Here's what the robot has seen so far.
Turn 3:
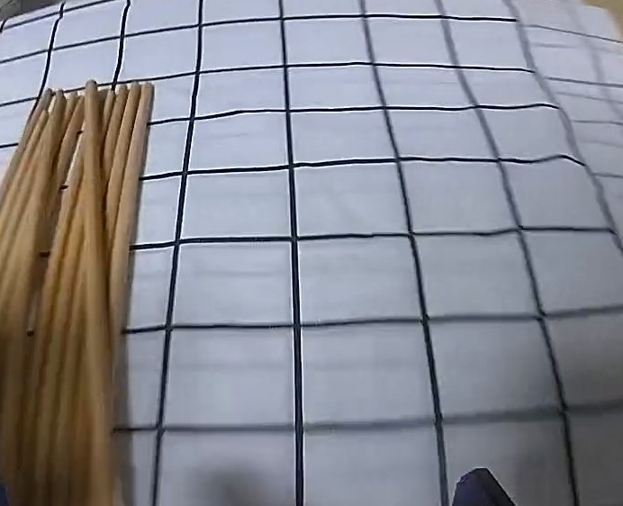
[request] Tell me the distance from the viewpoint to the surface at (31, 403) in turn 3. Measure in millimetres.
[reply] It's 176 mm away.
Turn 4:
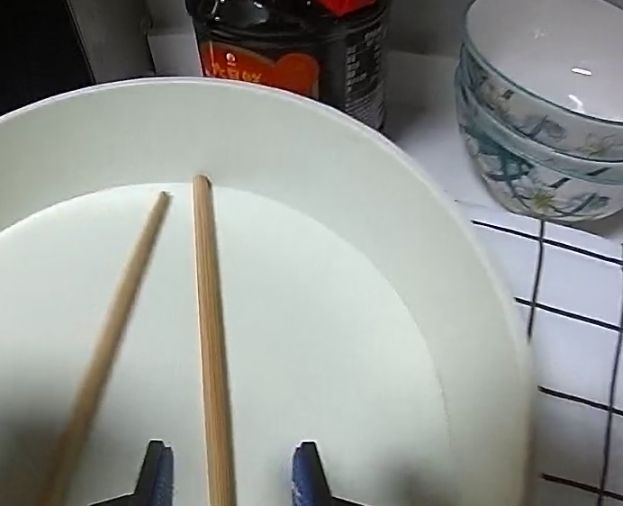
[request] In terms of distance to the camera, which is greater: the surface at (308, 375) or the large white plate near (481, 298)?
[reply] The surface at (308, 375) sits farther back.
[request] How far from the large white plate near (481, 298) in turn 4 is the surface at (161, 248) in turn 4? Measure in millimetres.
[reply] Around 143 mm.
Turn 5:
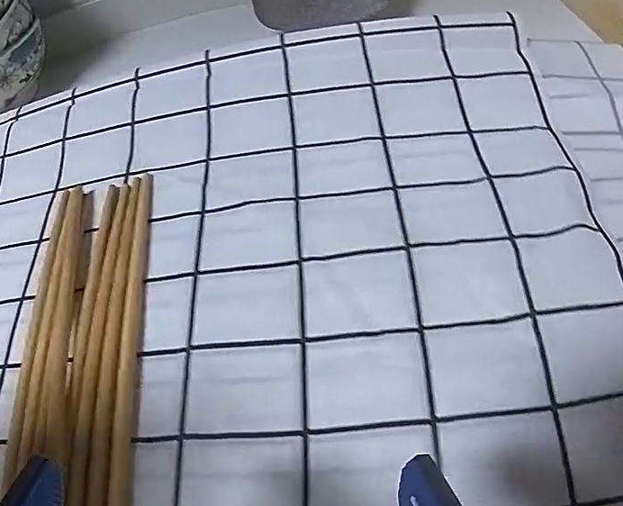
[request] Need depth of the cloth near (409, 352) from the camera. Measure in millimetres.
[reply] Around 207 mm.
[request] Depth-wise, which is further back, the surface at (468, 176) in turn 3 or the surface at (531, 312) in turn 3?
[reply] The more distant is the surface at (468, 176) in turn 3.
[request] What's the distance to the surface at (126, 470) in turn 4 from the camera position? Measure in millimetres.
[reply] About 179 mm.
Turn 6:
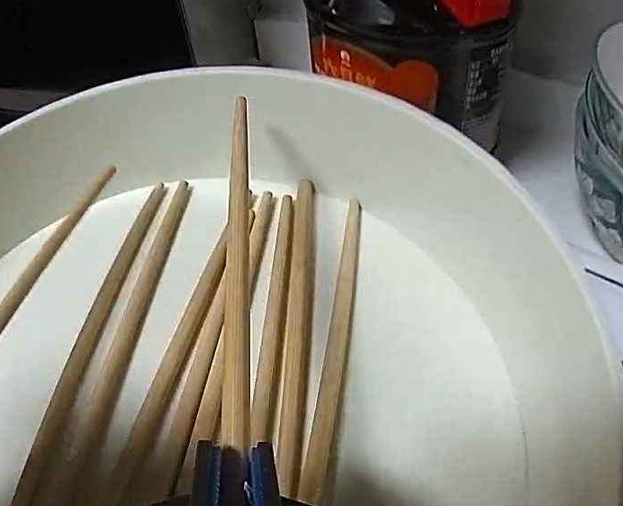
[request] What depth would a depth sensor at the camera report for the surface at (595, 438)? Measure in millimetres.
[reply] Estimated at 130 mm.
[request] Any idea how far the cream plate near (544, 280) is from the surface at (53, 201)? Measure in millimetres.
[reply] Just about 215 mm.
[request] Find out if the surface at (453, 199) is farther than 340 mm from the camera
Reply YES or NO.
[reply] NO
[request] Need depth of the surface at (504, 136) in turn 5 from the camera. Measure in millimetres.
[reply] Its depth is about 276 mm.
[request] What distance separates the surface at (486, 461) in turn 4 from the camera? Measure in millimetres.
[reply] Estimated at 151 mm.
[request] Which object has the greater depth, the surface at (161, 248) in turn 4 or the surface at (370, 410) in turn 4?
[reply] The surface at (161, 248) in turn 4 sits farther back.
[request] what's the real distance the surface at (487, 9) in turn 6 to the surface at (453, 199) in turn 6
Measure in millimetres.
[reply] 79 mm
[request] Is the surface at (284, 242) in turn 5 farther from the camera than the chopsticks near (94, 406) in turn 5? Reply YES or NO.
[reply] YES
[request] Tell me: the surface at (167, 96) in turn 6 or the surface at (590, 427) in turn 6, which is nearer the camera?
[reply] It looks like the surface at (590, 427) in turn 6 is nearer.
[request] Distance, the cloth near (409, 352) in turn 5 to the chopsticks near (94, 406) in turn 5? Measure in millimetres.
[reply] approx 127 mm
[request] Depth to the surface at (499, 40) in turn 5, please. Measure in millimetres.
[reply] 303 mm, roughly.
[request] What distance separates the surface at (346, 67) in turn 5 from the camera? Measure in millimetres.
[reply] Maybe 308 mm.
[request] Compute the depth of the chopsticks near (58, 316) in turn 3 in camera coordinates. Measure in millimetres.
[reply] 197 mm from the camera.
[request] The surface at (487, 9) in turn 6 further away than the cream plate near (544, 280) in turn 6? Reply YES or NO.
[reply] YES
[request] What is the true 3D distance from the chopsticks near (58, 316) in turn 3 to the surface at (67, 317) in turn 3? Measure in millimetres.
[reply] approx 4 mm
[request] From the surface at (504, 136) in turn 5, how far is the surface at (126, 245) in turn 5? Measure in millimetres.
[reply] 200 mm or so.
